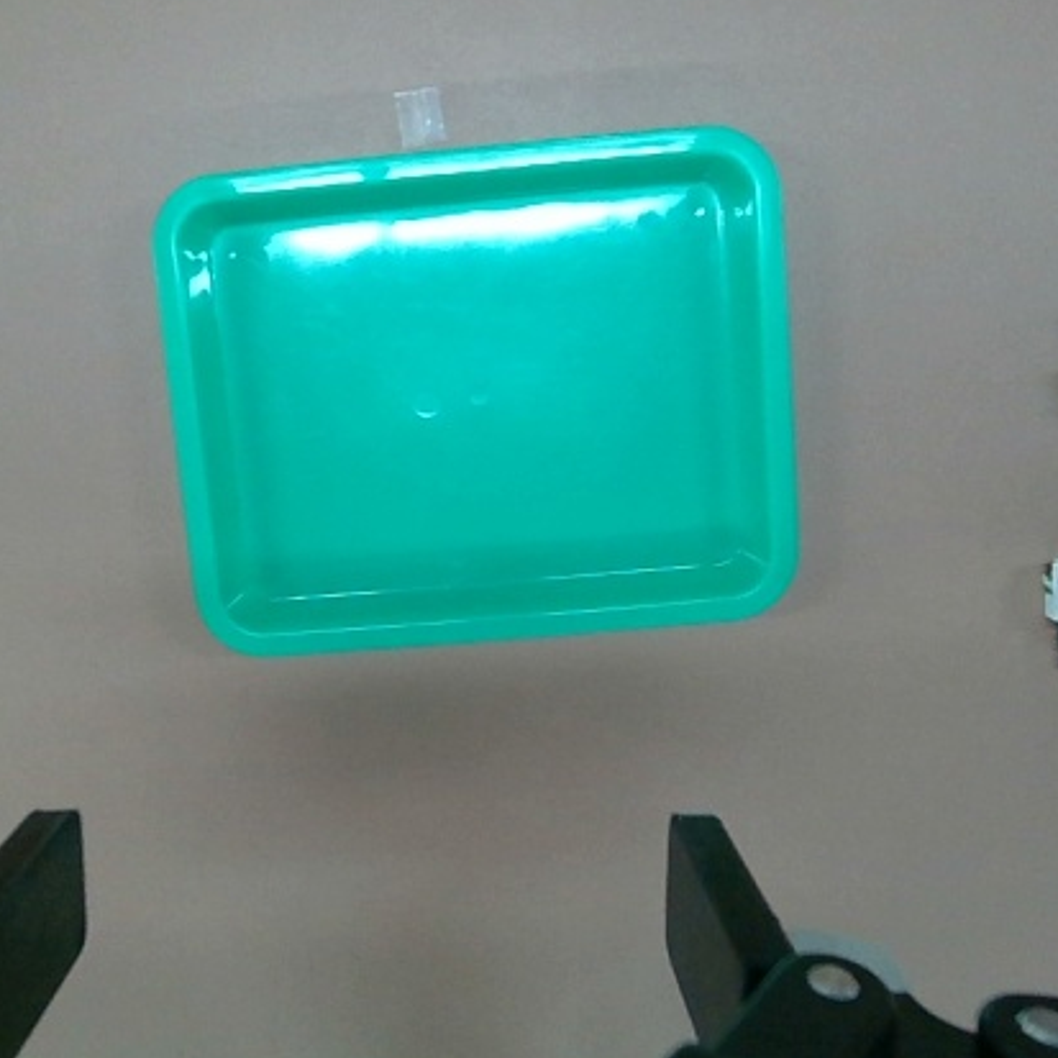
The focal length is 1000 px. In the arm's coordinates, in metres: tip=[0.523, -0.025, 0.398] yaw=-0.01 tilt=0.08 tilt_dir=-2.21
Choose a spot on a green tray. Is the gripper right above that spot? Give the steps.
Green tray: pixel (480, 380)
Where the gripper would land: (456, 462)
Gap right in the image ≈ 0.014 m
Gap up in the image ≈ 0.046 m
Image right, in the arm's axes = (cos(yaw), sin(yaw)) = (cos(-0.01), sin(-0.01)) = (1.000, -0.010)
Image up, in the arm's axes = (-sin(yaw), cos(yaw)) = (0.010, 1.000)
Move = gap right · image right + gap up · image up = 0.014 · (1.000, -0.010) + 0.046 · (0.010, 1.000) = (0.014, 0.046) m
Goal = tip + move = (0.523, -0.025) + (0.014, 0.046) = (0.537, 0.021) m
Distance to move = √(0.014² + 0.046²) = 0.048 m
Lined up (within 0.02 m)? 0.048 ≥ 0.02, so no
